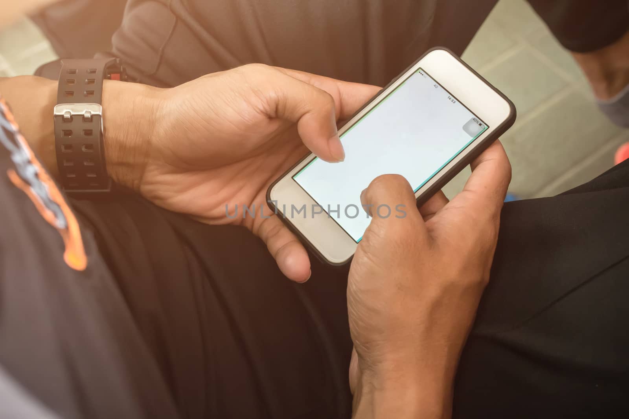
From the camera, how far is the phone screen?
About 28.2 centimetres.

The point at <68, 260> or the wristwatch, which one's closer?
The point at <68, 260>.

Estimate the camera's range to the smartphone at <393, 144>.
About 28.3 centimetres.

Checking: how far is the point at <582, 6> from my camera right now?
About 35.5 centimetres.

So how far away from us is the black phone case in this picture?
About 27.2 centimetres.

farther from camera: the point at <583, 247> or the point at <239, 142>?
The point at <239, 142>.

